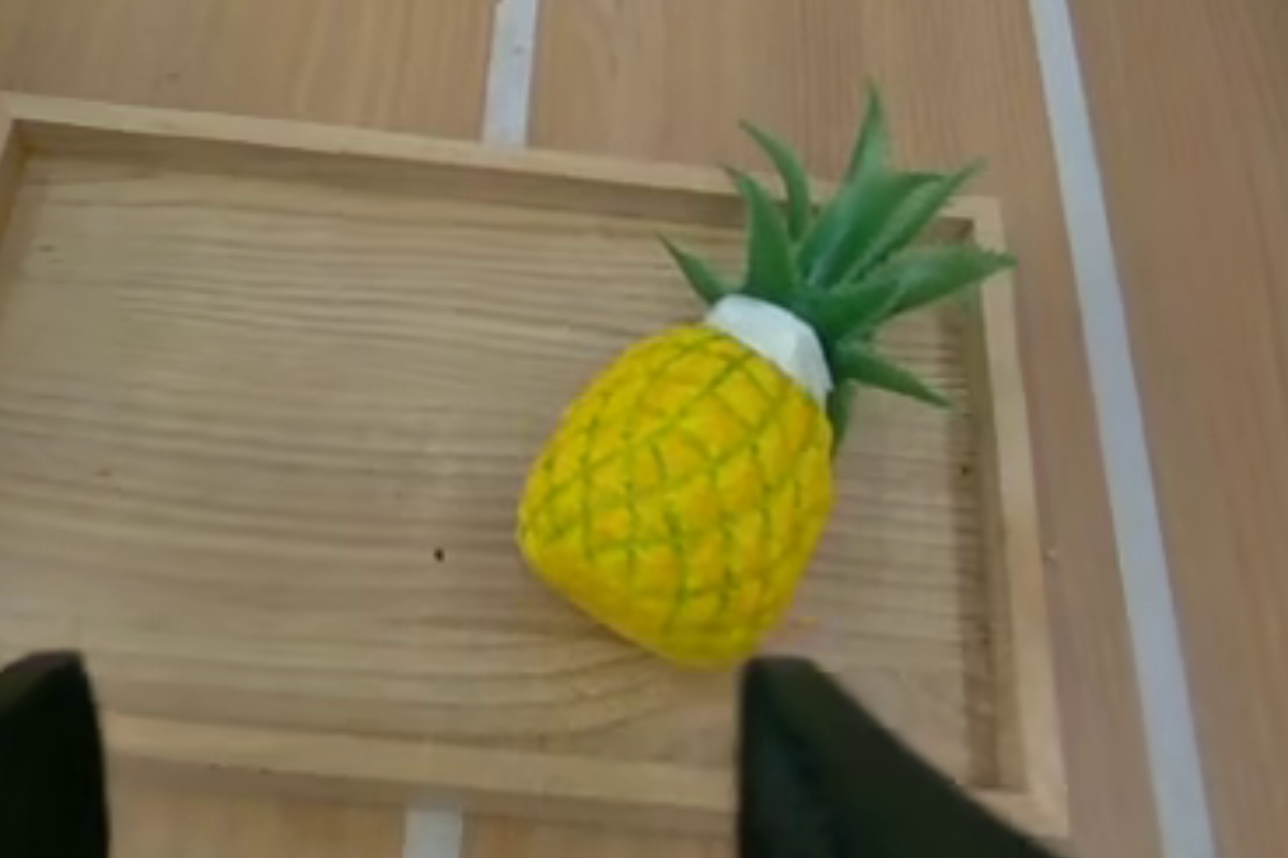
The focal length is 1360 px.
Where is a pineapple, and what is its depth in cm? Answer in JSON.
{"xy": [677, 502], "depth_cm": 25.8}
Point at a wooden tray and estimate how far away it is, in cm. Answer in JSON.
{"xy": [225, 390], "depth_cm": 32.3}
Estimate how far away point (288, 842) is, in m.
0.283
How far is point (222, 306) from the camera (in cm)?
33.5
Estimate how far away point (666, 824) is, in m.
0.285
